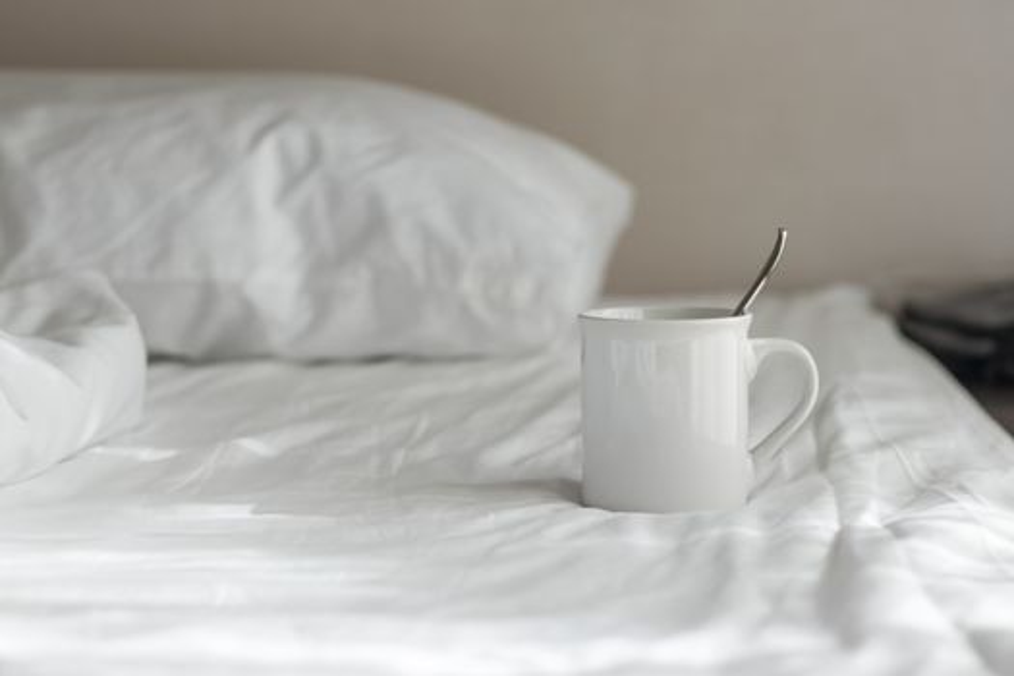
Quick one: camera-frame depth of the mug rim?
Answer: approx. 1.023 metres
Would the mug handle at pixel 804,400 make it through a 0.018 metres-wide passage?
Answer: no
